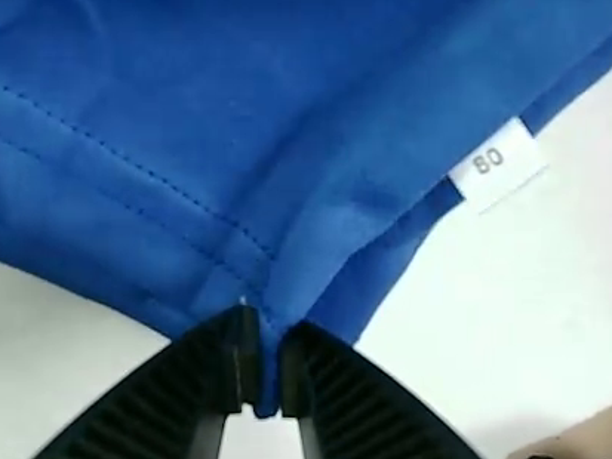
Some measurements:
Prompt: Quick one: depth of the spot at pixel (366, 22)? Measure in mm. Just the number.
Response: 120

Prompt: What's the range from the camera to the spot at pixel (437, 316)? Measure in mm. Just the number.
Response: 165

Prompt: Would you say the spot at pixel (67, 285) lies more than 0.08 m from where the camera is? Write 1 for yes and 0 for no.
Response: 1

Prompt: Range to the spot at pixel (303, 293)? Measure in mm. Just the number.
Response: 127

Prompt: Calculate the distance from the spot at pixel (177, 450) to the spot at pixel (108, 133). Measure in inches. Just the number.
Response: 2.3

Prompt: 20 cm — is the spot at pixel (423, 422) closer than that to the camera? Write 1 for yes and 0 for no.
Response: 1

